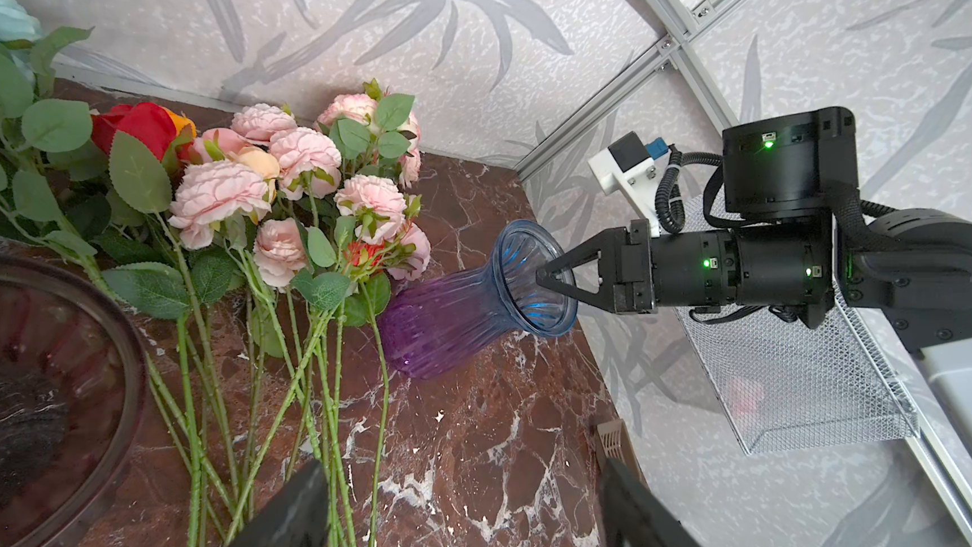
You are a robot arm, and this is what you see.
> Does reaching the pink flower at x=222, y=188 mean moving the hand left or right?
left
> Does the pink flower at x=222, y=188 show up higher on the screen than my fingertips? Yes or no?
yes
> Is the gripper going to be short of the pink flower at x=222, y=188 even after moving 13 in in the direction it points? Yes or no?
no
